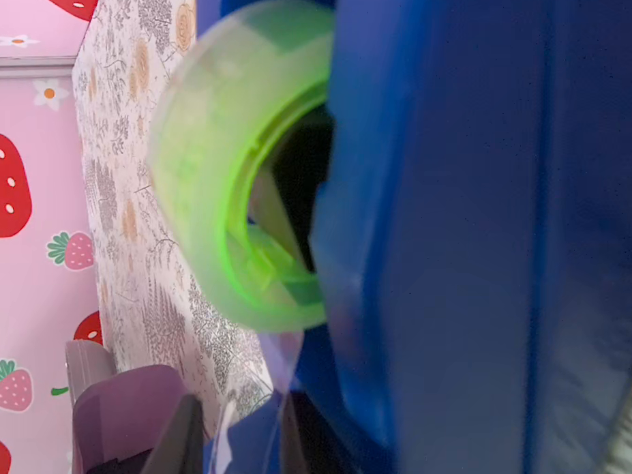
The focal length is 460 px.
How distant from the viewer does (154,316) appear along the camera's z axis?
0.428 meters

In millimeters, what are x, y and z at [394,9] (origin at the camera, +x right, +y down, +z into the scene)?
(7, -19, 41)

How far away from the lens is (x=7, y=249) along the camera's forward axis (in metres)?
0.753

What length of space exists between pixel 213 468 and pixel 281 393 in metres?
0.025

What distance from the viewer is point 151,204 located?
0.384m

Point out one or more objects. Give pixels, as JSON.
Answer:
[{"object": "green tape roll", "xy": [217, 157]}]

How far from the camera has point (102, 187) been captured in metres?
0.599

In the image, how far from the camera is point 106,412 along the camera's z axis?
0.371 meters

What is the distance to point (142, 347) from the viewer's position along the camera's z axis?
0.495 metres

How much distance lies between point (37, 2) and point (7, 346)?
560 mm

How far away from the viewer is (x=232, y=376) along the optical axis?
0.912 ft

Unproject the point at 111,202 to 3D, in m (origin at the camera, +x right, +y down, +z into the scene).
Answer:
(-0.259, -0.040, 0.548)

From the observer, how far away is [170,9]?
27.1 cm
